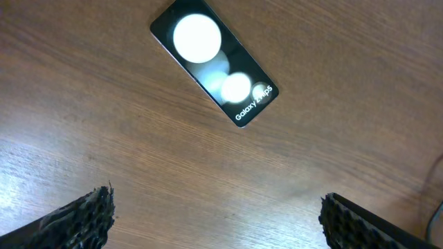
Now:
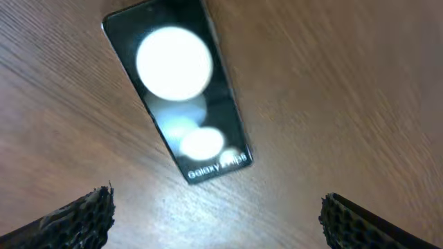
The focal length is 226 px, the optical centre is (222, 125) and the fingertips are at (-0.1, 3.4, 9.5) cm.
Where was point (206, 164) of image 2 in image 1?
[245, 104]
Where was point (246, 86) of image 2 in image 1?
[248, 37]
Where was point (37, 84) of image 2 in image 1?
[122, 85]
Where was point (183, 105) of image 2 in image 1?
[212, 62]
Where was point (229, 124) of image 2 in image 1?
[248, 65]
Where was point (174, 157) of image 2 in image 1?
[220, 106]
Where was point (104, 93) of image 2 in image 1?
[161, 76]
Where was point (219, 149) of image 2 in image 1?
[249, 88]
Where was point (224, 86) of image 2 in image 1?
[233, 39]
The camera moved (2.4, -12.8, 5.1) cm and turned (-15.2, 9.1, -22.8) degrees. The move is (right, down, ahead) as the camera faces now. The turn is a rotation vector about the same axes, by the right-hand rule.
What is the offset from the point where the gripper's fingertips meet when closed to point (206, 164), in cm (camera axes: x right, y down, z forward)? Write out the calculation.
Same point in image 1: (245, 104)
Lens distortion: small
Corrected for the turn = (245, 104) rotated by (15.2, -9.1, 22.8) degrees = (229, 47)
Disparity in y = 47 - 164 = -117 px
Pixels from centre = 47 - 125 = -78 px
Depth = (focal length * move down - pixels from centre * move ahead) / disparity = (226 * (-12.8) - (-78) * 5.1) / (-117) = (-2892.8 - (-397.8)) / (-117) = -2495 / (-117) = 21.3 cm
Right of the camera = (x - centre x) * depth / focal length = (206 - 222) * 21.3 / 226 = -1.5 cm
Down from the camera = (y - centre y) * depth / focal length = (164 - 125) * 21.3 / 226 = 3.7 cm
From the fingertips = (right, down, depth) - fingertips = (-1.5, 3.7, 21.3) - (-0.1, 3.4, 9.5) = (-1.4, 0.3, 11.8) cm
Between the fingers? no
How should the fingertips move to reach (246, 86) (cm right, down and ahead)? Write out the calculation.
Same point in image 1: (248, 37)
Lens distortion: small
Corrected for the turn = (248, 37) rotated by (15.2, -9.1, 22.8) degrees = (263, -25)
Disparity in y = -25 - 86 = -111 px
Pixels from centre = -25 - 125 = -150 px
Depth = (focal length * move down - pixels from centre * move ahead) / disparity = (226 * (-12.8) - (-150) * 5.1) / (-111) = (-2892.8 - (-765)) / (-111) = -2127.8 / (-111) = 19.2 cm
Right of the camera = (x - centre x) * depth / focal length = (246 - 222) * 19.2 / 226 = 2.0 cm
Down from the camera = (y - centre y) * depth / focal length = (86 - 125) * 19.2 / 226 = -3.3 cm
From the fingertips = (right, down, depth) - fingertips = (2.0, -3.3, 19.2) - (-0.1, 3.4, 9.5) = (2.1, -6.7, 9.7) cm
Between the fingers? no
